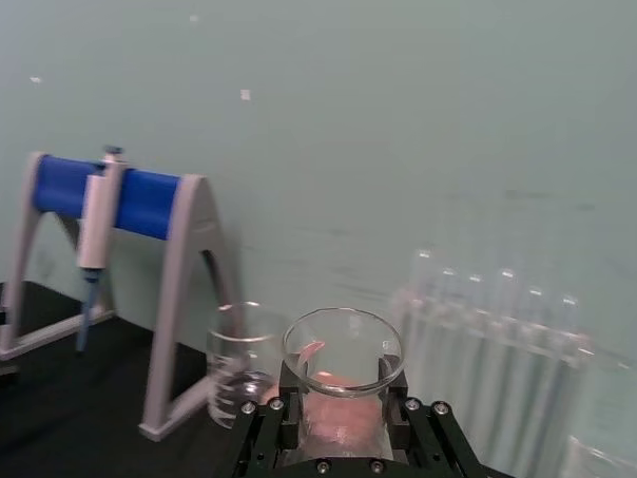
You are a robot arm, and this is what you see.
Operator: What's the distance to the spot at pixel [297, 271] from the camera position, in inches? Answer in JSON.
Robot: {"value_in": 19}
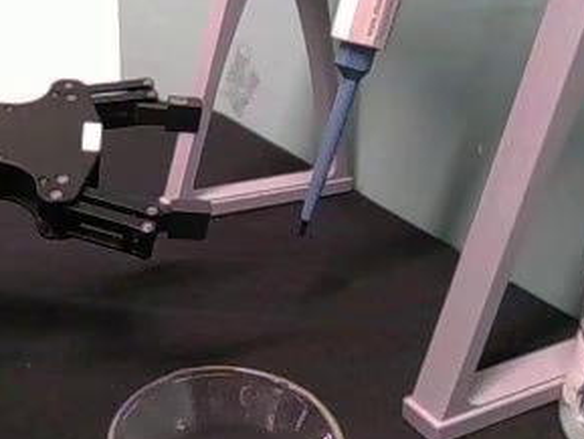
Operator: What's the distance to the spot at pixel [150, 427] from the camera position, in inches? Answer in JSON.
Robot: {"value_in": 6}
